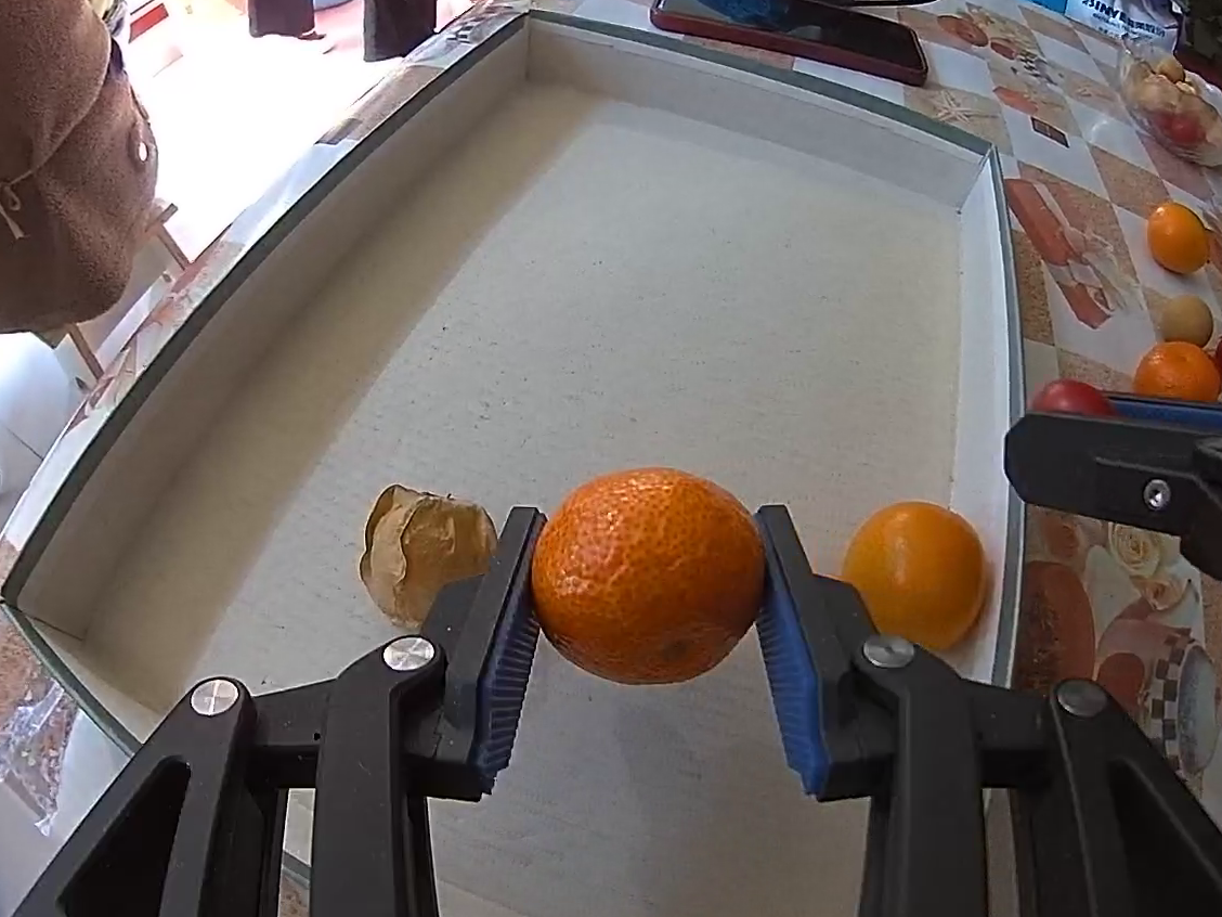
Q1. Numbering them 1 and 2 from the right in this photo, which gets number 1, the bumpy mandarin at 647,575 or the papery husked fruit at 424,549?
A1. the bumpy mandarin

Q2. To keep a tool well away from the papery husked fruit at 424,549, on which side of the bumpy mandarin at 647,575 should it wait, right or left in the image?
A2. right

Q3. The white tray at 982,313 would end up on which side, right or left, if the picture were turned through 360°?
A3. right

